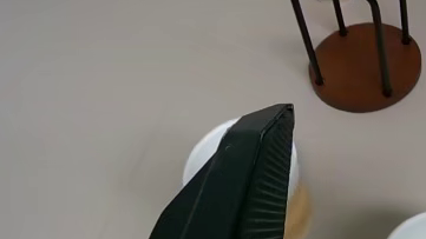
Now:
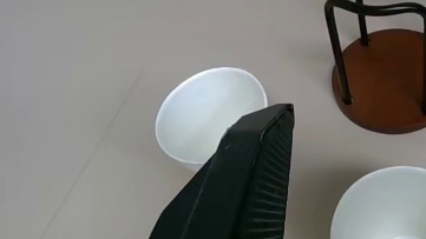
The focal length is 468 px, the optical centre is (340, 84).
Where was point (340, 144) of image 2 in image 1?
[368, 185]
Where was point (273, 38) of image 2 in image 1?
[289, 81]
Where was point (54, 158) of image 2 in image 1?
[76, 218]
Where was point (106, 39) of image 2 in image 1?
[121, 92]
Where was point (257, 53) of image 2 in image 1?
[275, 97]
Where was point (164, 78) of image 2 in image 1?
[182, 128]
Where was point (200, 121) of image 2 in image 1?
hidden
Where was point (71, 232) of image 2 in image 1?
out of view
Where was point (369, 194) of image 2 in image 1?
out of view
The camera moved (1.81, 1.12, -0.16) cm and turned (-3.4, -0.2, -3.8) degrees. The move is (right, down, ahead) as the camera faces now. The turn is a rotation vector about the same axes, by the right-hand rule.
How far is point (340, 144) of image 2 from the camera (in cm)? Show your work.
In image 1: (368, 185)
Lens distortion: small
Without the rotation = (368, 185) rotated by (3.4, 0.2, 3.8) degrees = (364, 158)
Disparity in x = 364 - 340 = 24 px
Pixels from centre = 364 - 340 = 24 px
Depth = (focal length * move right - pixels from centre * move ahead) / disparity = (468 * 1.81 - 24 * (-0.16)) / 24 = (847.08 - (-3.84)) / 24 = 850.92 / 24 = 35.5 cm
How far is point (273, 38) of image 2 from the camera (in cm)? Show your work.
In image 1: (289, 81)
Lens distortion: small
Without the rotation = (289, 81) rotated by (3.4, 0.2, 3.8) degrees = (292, 50)
Disparity in x = 292 - 273 = 19 px
Pixels from centre = 292 - 340 = -48 px
Depth = (focal length * move right - pixels from centre * move ahead) / disparity = (468 * 1.81 - (-48) * (-0.16)) / 19 = (847.08 - 7.68) / 19 = 839.4 / 19 = 44.2 cm
